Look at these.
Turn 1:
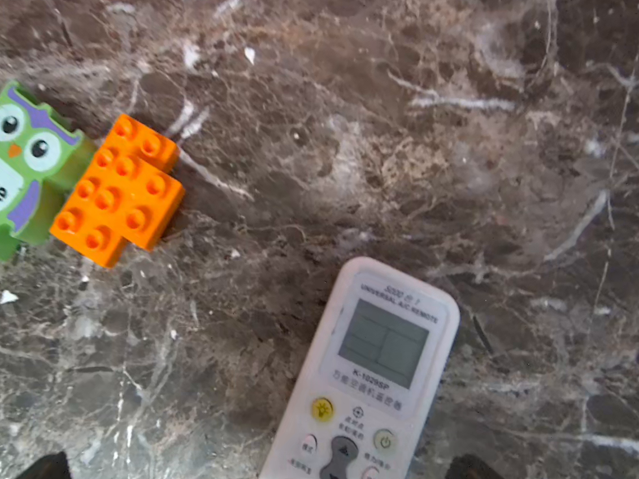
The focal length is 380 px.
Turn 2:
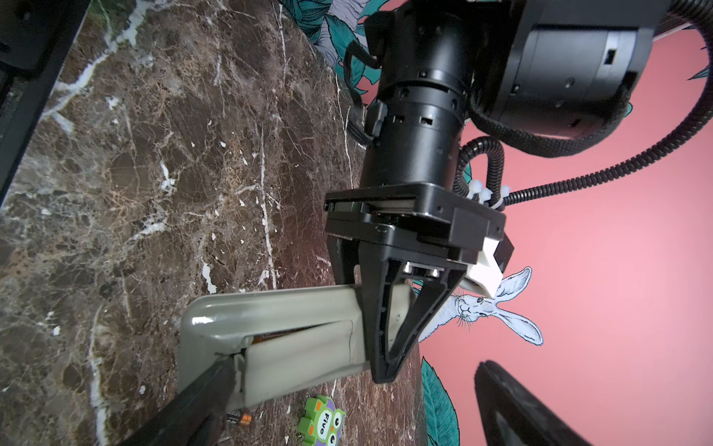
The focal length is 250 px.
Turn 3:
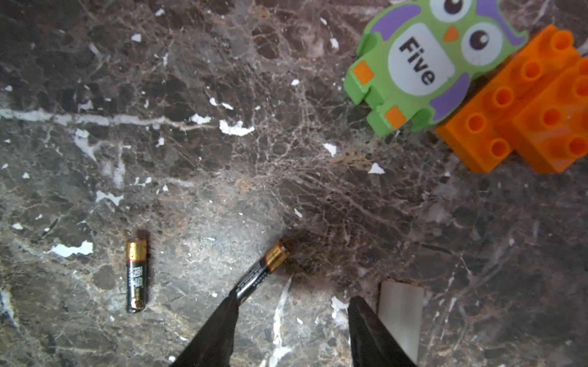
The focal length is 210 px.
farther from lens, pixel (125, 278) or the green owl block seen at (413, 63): pixel (125, 278)
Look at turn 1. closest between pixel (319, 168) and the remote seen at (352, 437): remote seen at (352, 437)
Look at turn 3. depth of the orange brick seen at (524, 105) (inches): 3.7
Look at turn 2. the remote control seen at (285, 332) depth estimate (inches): 4.7
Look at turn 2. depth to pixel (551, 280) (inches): 23.3
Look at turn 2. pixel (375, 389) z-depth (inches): 18.4
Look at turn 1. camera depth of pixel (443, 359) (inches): 6.2
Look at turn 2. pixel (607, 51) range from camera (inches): 4.5
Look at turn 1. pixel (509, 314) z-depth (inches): 7.3
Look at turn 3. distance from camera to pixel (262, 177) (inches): 4.9
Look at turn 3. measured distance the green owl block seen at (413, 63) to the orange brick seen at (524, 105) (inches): 2.1
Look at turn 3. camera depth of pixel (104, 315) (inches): 5.5
